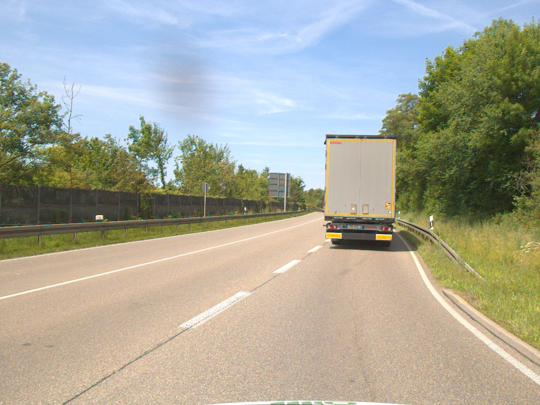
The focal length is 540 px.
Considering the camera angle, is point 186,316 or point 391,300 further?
point 391,300

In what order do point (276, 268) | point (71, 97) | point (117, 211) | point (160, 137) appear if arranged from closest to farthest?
point (276, 268) < point (117, 211) < point (71, 97) < point (160, 137)

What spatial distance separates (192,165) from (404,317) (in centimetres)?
4625

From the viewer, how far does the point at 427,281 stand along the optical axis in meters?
11.6

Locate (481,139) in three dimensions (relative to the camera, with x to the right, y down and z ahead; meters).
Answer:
(11.30, -3.20, 28.79)

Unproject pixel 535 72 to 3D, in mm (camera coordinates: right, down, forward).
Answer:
(13286, -6216, 26925)

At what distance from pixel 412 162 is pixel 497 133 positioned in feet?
84.5

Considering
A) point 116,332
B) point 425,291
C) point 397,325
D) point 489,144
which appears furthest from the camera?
point 489,144

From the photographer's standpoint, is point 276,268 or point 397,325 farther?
point 276,268

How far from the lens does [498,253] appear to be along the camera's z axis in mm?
17505

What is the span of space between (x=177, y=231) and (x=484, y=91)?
18080 mm

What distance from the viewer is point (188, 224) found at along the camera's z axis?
3184cm

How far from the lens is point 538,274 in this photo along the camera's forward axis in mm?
12322

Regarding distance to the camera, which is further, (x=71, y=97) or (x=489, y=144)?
(x=489, y=144)

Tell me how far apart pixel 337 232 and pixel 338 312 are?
38.7 feet

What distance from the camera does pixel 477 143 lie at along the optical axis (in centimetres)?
2933

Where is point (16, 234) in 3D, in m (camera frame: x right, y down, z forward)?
(-7.35, 0.88, 16.01)

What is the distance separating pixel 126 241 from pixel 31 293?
12573mm

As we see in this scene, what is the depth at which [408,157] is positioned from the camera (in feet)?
181

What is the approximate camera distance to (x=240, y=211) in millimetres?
49344

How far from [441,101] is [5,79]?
22.8 meters

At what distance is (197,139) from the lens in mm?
45796

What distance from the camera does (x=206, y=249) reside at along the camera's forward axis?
62.6 feet
